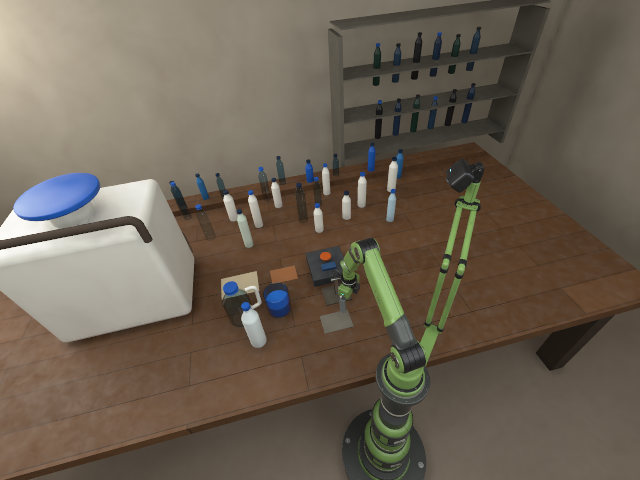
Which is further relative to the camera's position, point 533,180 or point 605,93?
point 533,180

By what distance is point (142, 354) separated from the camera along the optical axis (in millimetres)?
1367

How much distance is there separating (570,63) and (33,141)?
12.769 feet

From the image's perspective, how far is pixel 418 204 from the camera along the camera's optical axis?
1.97 metres

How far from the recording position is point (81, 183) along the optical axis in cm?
118.1

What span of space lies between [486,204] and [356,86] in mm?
1291

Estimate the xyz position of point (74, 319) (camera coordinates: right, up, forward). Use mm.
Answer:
(-1001, -324, 1328)

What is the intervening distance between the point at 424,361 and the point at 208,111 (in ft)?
7.13

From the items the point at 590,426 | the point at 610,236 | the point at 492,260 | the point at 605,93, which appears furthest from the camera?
the point at 610,236

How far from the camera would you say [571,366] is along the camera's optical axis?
194.7cm

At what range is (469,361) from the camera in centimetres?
200.9

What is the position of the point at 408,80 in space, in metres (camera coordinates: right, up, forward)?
(0.682, 1.230, 2.512)

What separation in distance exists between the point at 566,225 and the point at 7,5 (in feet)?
10.50

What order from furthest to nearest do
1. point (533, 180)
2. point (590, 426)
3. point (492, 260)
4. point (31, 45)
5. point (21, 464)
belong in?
point (533, 180), point (31, 45), point (590, 426), point (492, 260), point (21, 464)

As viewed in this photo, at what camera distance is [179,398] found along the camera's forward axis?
1226 mm

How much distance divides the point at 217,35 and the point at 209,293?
5.256ft

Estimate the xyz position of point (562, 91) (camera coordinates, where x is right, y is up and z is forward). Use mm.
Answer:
(1926, 1180, 2588)

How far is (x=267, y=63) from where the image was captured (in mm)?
2201

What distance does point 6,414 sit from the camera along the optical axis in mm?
1225

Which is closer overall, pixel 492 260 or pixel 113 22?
pixel 492 260

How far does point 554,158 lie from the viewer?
2.79 metres

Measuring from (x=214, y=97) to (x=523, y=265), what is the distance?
2.16 metres

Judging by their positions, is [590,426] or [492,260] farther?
[590,426]
